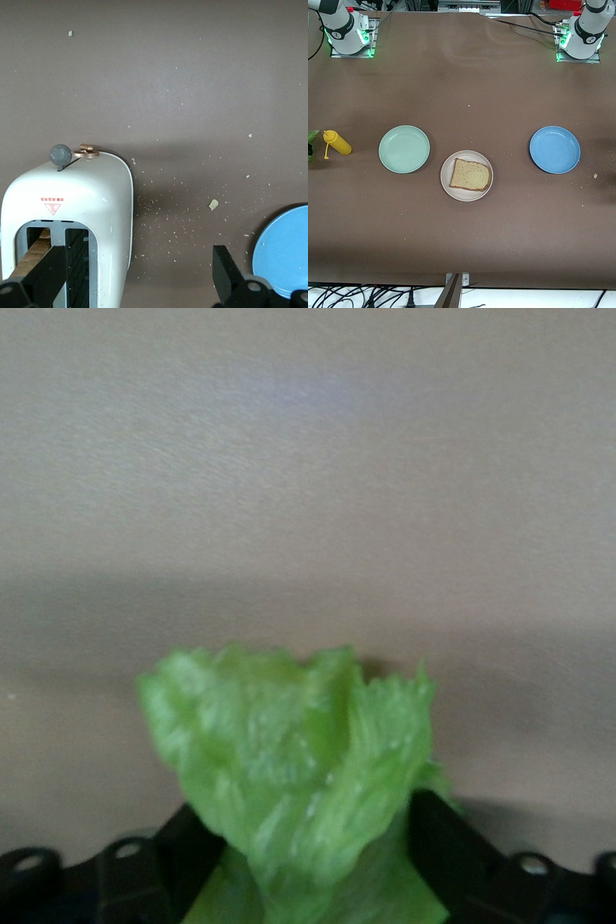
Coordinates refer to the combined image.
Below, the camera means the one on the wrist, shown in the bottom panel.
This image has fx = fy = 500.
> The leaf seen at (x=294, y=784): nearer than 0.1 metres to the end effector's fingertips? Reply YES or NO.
YES
